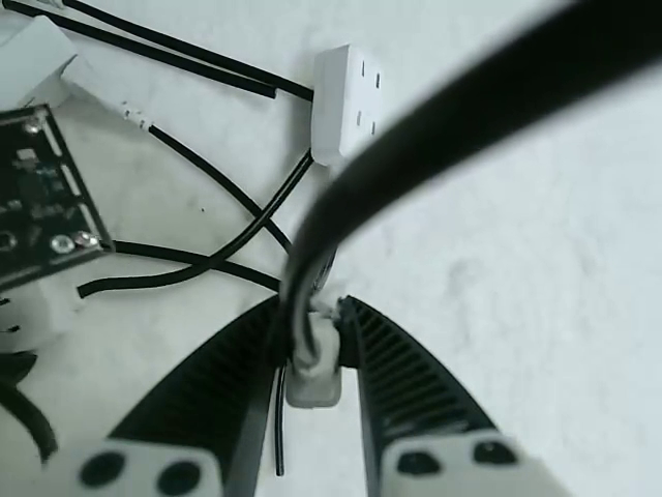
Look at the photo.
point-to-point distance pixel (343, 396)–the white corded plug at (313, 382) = 9.1 cm
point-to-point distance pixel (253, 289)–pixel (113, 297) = 6.2 cm
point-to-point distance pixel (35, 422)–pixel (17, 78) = 14.5 cm
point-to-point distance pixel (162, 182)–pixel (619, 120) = 22.1 cm
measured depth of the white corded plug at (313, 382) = 12.5 cm
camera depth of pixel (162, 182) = 21.6 cm
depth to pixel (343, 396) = 21.0 cm
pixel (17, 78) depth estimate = 18.8 cm
